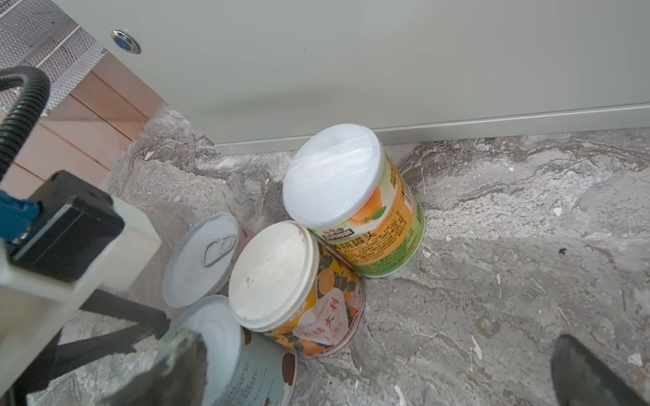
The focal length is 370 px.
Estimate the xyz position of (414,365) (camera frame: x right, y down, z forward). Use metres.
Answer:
(0.058, 0.095, 0.241)

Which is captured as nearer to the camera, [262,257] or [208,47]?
[262,257]

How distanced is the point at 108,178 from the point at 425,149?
595 millimetres

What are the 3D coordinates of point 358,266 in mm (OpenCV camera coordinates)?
(26, 42, 275)

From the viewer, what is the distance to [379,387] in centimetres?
24.8

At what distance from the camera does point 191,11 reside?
0.973 feet

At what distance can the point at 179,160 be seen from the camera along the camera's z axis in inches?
22.80

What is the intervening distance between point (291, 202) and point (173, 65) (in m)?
0.220

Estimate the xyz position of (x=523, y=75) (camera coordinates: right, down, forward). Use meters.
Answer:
(0.134, -0.080, 0.222)

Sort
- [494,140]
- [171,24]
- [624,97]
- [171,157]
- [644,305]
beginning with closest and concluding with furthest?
[644,305], [624,97], [494,140], [171,24], [171,157]

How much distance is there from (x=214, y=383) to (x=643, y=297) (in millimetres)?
248

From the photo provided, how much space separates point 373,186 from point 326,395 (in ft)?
0.455

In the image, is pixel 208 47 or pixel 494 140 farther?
pixel 208 47

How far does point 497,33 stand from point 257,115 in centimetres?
26.3

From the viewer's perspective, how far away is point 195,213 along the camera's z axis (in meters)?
0.480

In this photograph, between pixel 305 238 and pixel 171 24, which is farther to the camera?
pixel 171 24

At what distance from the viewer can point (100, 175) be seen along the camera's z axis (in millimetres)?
753

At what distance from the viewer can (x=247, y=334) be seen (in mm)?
257

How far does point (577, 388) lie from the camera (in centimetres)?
8.3

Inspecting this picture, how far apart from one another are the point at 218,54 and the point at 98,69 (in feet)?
1.780

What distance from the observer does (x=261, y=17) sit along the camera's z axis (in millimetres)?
270

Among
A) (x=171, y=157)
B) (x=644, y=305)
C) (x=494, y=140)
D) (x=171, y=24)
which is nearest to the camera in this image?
(x=644, y=305)

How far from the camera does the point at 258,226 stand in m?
0.398
